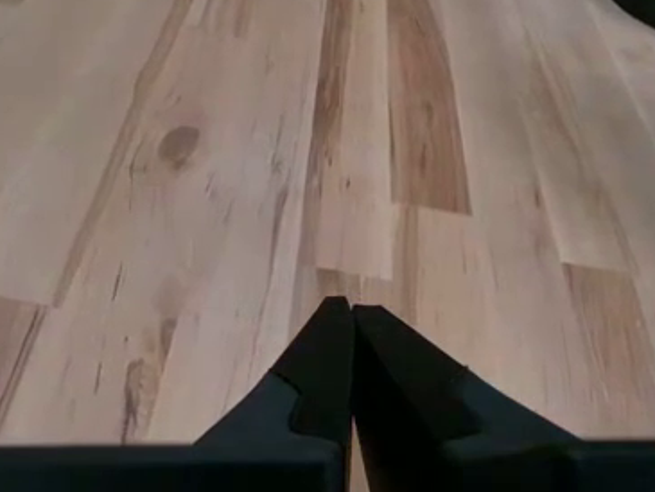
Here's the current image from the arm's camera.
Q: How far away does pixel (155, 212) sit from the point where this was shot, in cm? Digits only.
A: 25.6
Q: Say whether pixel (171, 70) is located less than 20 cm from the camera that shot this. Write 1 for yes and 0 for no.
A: 0
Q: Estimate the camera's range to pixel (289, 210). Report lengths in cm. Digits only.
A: 27.5
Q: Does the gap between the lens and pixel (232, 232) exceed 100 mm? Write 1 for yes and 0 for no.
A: 1
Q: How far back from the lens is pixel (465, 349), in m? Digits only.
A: 0.249
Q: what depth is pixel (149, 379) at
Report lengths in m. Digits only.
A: 0.210
